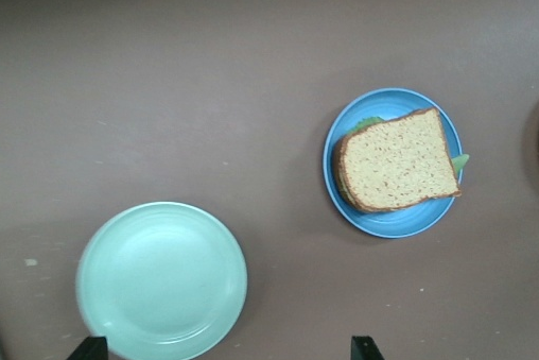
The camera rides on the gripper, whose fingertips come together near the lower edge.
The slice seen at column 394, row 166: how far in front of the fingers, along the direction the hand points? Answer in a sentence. The approach depth from the fingertips to the slice seen at column 394, row 166 is about 34.4 cm.
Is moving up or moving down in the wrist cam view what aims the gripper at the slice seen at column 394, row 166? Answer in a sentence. To aim directly at the slice seen at column 394, row 166, the end effector must shift, in its own camera frame, up.
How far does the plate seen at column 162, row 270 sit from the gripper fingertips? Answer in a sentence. The plate seen at column 162, row 270 lies roughly 36.8 cm from the fingertips.
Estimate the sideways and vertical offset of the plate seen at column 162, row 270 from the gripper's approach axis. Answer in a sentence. The alignment correction needed for the plate seen at column 162, row 270 in the gripper's frame is 10.8 cm to the left and 6.9 cm down.
